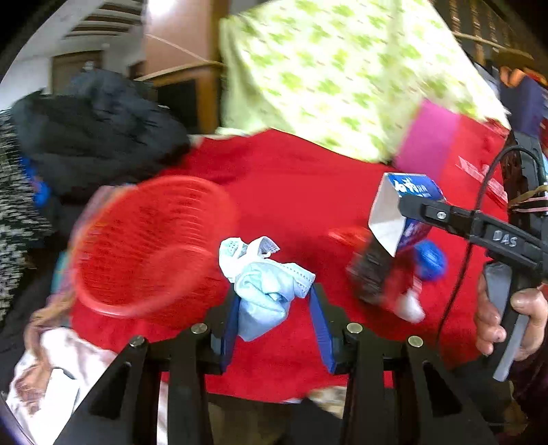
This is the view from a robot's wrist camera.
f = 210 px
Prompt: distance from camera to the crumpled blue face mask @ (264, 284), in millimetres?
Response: Looking through the camera, the crumpled blue face mask @ (264, 284) is about 115 millimetres away.

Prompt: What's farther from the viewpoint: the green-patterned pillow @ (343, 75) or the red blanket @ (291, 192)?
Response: In terms of distance to the camera, between the green-patterned pillow @ (343, 75) and the red blanket @ (291, 192) the larger belongs to the green-patterned pillow.

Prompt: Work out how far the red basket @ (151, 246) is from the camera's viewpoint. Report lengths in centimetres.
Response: Along the camera's viewing axis, the red basket @ (151, 246) is 34.4 centimetres out.

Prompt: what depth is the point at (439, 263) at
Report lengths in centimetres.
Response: The camera sees the point at (439, 263) at a depth of 26.5 centimetres.

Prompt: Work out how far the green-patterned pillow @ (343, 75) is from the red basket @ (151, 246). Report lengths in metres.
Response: A string stretched from the green-patterned pillow @ (343, 75) to the red basket @ (151, 246) would measure 1.148 metres.

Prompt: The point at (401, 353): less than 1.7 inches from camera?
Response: no

